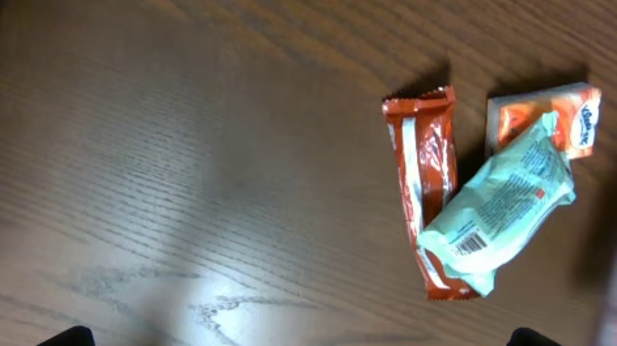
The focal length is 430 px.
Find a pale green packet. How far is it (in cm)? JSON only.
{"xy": [485, 225], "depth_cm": 29.0}
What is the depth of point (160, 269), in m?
0.34
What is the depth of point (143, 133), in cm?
30.5
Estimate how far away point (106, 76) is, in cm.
29.0
